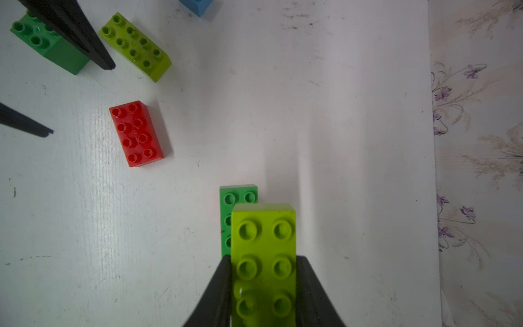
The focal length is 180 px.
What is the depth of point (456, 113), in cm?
32.1
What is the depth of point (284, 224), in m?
0.087
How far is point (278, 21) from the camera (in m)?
0.264
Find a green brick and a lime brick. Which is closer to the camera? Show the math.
Green brick: at (122, 35), depth ≈ 20.2 cm
Lime brick: at (264, 223), depth ≈ 8.6 cm
Depths: 8.6 < 20.2
Answer: lime brick
